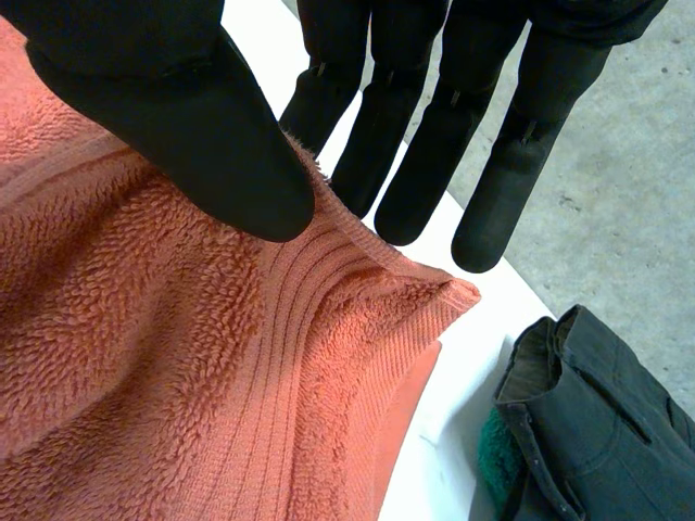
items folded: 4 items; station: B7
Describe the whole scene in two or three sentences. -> A black robotic hand reaches in from the top over a coral-coloured terry cloth with a ribbed band, lying on a white surface. A dark piece of fabric with a bit of green fuzzy material beneath it sits at the lower right. A grey, speckled floor is visible beyond the edge of the white surface.
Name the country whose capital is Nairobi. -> Nairobi is the capital of Kenya.
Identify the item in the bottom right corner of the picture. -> A dark folded garment
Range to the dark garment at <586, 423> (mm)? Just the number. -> 196
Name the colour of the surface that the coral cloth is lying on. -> White
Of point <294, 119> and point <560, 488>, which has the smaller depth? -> point <294, 119>
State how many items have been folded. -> 4 items
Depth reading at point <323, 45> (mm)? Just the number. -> 121
